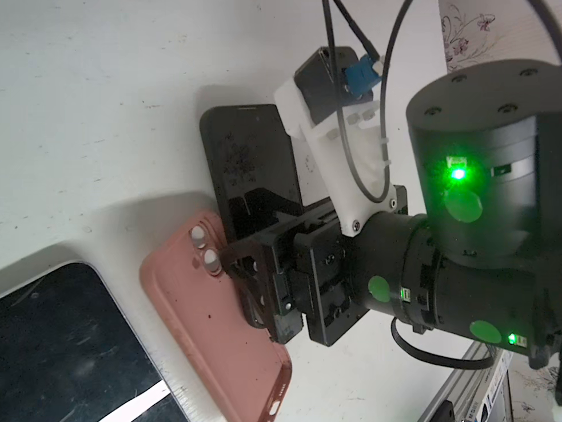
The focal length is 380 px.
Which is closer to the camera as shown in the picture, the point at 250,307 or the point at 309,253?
the point at 309,253

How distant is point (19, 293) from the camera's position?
8.77 inches

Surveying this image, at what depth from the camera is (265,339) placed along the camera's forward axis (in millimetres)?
300

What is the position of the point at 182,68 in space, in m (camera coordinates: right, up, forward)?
(-0.060, 0.086, 0.282)

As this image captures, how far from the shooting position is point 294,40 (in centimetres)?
33.8

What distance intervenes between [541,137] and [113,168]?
22.9 cm

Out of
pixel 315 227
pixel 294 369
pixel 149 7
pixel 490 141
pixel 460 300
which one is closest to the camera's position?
pixel 490 141

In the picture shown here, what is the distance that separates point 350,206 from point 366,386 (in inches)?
10.19

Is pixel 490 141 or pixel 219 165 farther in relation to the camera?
pixel 219 165

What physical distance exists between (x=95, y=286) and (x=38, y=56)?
11.5 centimetres

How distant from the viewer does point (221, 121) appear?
0.289m

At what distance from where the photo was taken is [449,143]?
0.432 feet

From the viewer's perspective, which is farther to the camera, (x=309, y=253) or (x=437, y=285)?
(x=309, y=253)

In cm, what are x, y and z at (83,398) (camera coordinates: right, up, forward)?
(-10.7, -10.0, 24.0)

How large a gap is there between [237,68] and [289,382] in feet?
0.749

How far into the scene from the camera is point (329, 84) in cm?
21.5

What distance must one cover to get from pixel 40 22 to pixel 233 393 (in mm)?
228

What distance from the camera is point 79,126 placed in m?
0.247

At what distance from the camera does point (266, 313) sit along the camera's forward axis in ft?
0.783

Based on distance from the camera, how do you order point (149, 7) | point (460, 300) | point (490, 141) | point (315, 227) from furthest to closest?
1. point (149, 7)
2. point (315, 227)
3. point (460, 300)
4. point (490, 141)

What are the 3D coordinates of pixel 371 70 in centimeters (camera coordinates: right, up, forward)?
(5.2, 7.4, 21.8)

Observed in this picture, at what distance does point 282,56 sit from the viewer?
33.1 centimetres

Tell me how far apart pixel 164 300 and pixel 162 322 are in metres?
0.021
